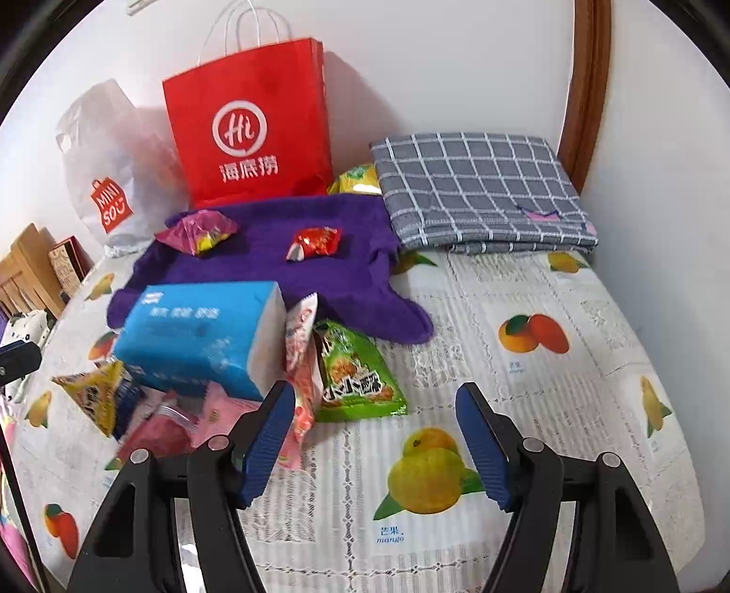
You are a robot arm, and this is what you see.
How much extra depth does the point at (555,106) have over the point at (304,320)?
Around 0.143 metres
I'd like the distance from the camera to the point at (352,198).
Around 0.390 metres
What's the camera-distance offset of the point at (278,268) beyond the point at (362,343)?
Around 0.131 metres
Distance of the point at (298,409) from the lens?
Around 0.177 metres
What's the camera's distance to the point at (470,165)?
Around 0.402 metres
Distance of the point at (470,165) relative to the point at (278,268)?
Around 0.326 metres
